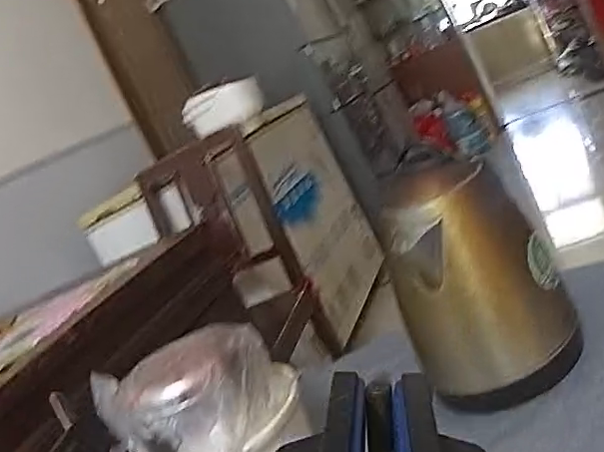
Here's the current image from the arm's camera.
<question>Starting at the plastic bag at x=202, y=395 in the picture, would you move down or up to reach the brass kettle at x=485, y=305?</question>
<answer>up</answer>
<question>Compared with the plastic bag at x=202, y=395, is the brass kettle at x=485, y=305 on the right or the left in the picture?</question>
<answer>right</answer>
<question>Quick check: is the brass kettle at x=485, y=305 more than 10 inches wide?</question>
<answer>nope</answer>
